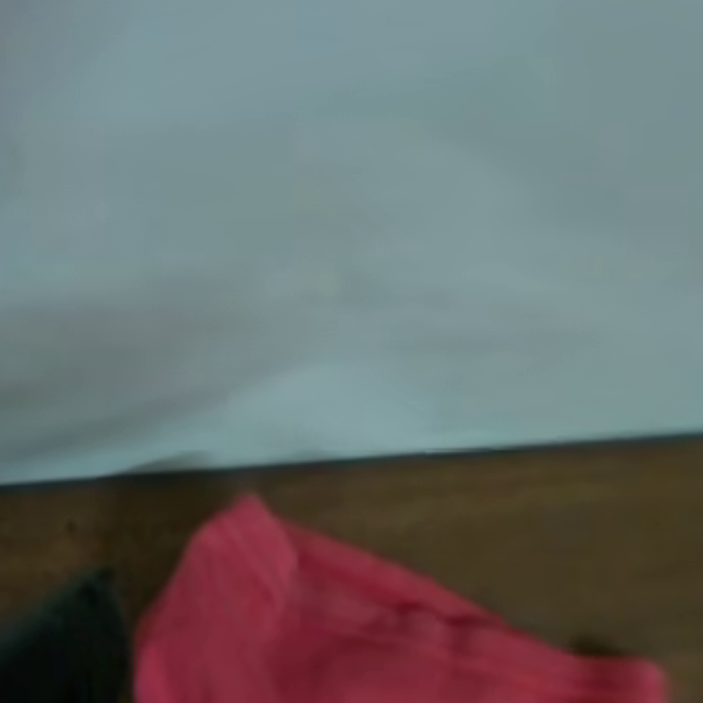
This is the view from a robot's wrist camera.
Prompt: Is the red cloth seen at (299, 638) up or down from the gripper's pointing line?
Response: Go down.

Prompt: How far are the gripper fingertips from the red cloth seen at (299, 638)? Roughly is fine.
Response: Around 156 millimeters, I'd say.

